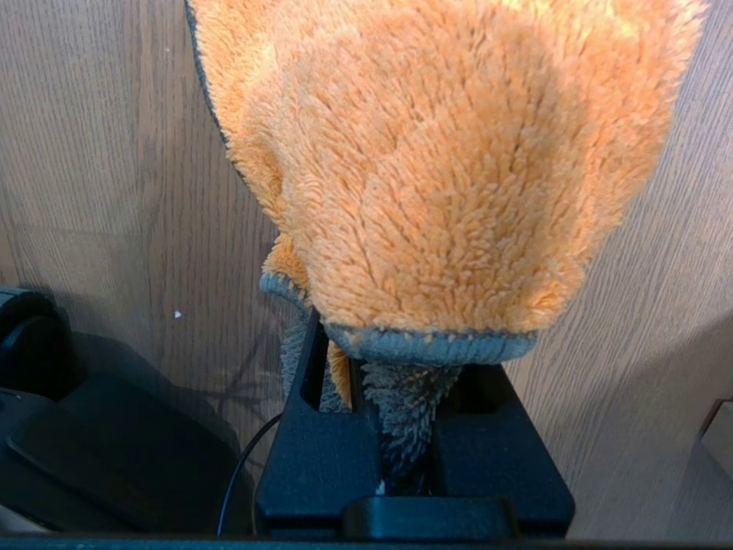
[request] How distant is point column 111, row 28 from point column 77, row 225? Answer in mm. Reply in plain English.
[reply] As the crow flies, point column 77, row 225 to point column 111, row 28 is 183 millimetres.
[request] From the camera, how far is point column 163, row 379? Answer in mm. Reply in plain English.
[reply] From the lens, point column 163, row 379 is about 527 millimetres away.
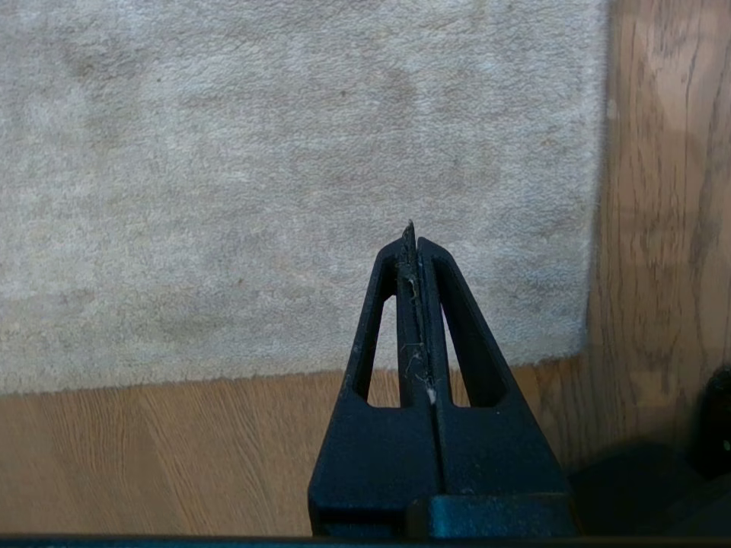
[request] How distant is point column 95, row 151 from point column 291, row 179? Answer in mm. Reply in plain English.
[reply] As the crow flies, point column 291, row 179 to point column 95, row 151 is 187 millimetres.
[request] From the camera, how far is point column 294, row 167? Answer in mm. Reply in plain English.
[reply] From the lens, point column 294, row 167 is about 453 millimetres away.
